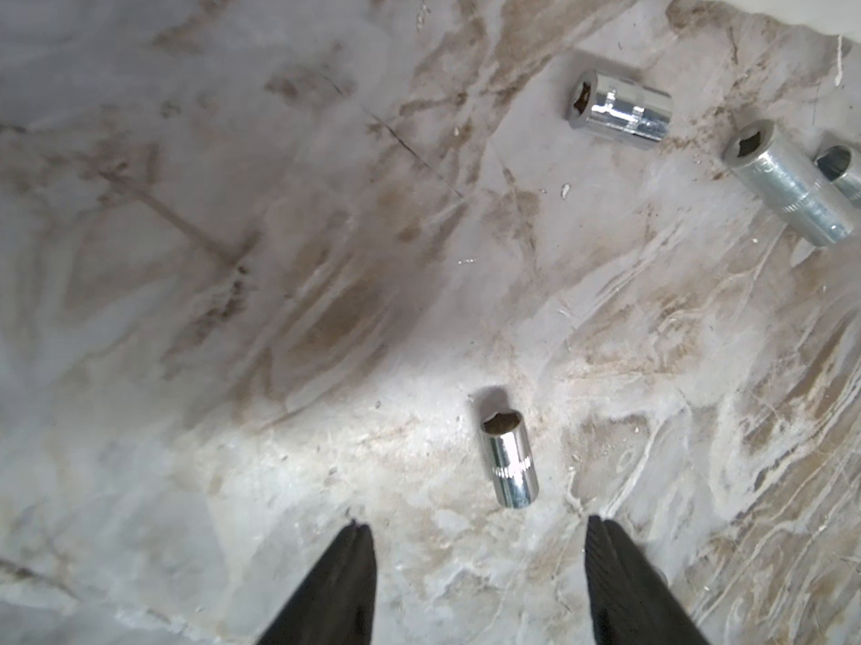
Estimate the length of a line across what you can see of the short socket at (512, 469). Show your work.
Real span ≈ 2.8 cm
Opposite edges: (499, 412), (521, 507)
Apparent span = sqrt((521 - 499)^2 + (507 - 412)^2) = 98 px
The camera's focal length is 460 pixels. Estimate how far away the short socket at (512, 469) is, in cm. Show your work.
Depth = focal length * real span / apparent span = 460 * 2.8 / 98 = 13.1 cm
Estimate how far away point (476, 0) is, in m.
0.12
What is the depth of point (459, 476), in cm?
14.4
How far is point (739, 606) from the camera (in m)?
0.19
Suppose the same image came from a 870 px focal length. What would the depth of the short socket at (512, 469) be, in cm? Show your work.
Depth = focal length * real span / apparent span = 870 * 2.8 / 98 = 24.9 cm
